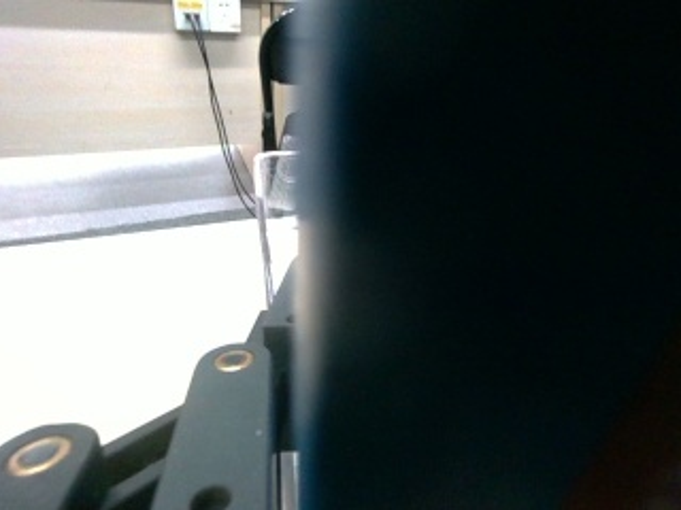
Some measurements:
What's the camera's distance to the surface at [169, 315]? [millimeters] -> 326 millimeters
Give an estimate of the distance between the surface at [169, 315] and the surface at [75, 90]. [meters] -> 1.172 meters
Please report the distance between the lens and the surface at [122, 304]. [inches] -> 13.0 inches
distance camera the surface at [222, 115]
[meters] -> 1.397 meters
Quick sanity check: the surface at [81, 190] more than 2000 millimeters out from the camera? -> nope
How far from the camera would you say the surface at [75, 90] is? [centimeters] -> 123.5 centimeters
